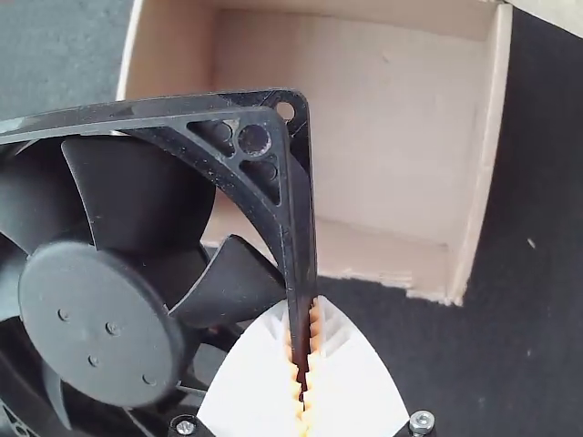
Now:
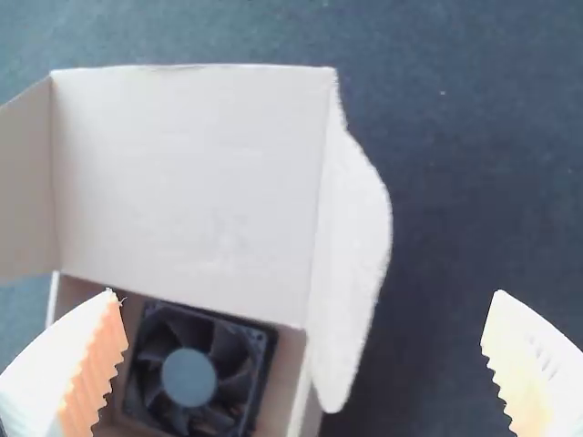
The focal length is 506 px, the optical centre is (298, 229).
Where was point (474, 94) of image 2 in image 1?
out of view
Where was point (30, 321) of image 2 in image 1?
[90, 85]
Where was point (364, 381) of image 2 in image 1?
[517, 123]
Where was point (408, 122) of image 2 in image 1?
out of view
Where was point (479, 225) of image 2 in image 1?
out of view
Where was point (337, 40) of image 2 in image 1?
out of view
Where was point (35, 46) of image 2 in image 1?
out of view
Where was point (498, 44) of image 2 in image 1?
out of view
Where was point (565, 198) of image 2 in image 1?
out of view
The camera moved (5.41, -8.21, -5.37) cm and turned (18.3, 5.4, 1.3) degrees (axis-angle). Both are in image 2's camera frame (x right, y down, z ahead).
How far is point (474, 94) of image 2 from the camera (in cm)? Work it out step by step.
Match in image 1: out of view, so can't triangulate
Estimated depth ~ 33.7 cm
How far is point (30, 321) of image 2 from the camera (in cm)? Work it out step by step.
Match in image 1: (90, 85)
Lens distortion: too large to triangulate
Estimated depth ~ 39.4 cm
